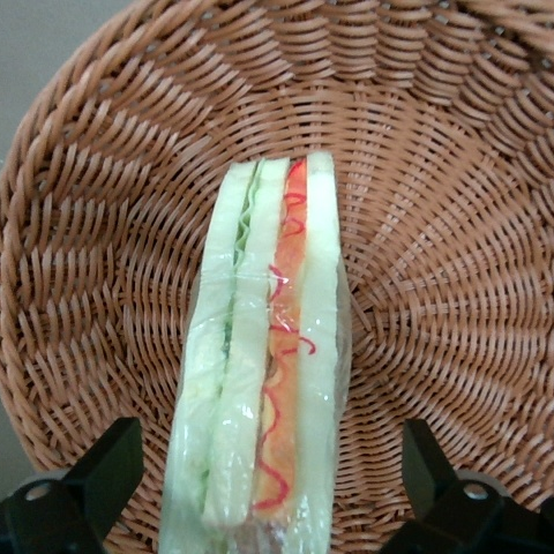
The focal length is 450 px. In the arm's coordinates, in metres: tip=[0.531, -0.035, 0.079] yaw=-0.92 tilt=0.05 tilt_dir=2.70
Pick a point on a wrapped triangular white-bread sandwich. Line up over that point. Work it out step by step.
Wrapped triangular white-bread sandwich: pixel (266, 392)
Going straight down, the gripper lands at: (275, 426)
Gap right in the image ≈ 0.000 m
Gap up in the image ≈ 0.024 m
Image right, in the arm's axes = (cos(yaw), sin(yaw)) = (cos(-0.92), sin(-0.92)) = (0.606, -0.796)
Image up, in the arm's axes = (-sin(yaw), cos(yaw)) = (0.796, 0.606)
Move = gap right × image right + gap up × image up = 0.000 × (0.606, -0.796) + 0.024 × (0.796, 0.606) = (0.019, 0.015) m
New position = tip + move = (0.531, -0.035) + (0.019, 0.015) = (0.550, -0.020) m
Distance to move = √(0.019² + 0.015²) = 0.024 m
Lined up before the move (within 0.02 m)? 0.024 ≥ 0.02, so no
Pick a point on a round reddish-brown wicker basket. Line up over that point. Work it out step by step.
Round reddish-brown wicker basket: pixel (489, 264)
Going straight down, the gripper lands at: (275, 426)
Gap right in the image ≈ 0.095 m
Gap up in the image ≈ 0.050 m
Image right, in the arm's axes = (cos(yaw), sin(yaw)) = (cos(-0.92), sin(-0.92)) = (0.606, -0.796)
Image up, in the arm's axes = (-sin(yaw), cos(yaw)) = (0.796, 0.606)
Move = gap right × image right + gap up × image up = 0.095 × (0.606, -0.796) + 0.050 × (0.796, 0.606) = (0.097, -0.045) m
New position = tip + move = (0.531, -0.035) + (0.097, -0.045) = (0.628, -0.080) m
Distance to move = √(0.097² + (-0.045)²) = 0.107 m
Lined up before the move (within 0.02 m)? 0.107 ≥ 0.02, so no
